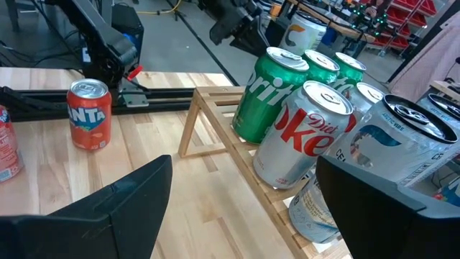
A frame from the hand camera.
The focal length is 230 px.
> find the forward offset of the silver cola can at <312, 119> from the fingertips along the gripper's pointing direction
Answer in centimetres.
11.1 cm
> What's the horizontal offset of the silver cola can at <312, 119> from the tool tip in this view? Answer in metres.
right by 0.068 m
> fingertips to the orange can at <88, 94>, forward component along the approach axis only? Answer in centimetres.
26.5 cm
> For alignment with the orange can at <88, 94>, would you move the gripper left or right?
left
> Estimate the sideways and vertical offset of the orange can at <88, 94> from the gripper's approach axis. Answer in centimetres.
left by 23.2 cm, down by 2.5 cm
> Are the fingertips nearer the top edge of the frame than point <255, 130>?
no
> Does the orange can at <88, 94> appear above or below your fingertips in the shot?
above
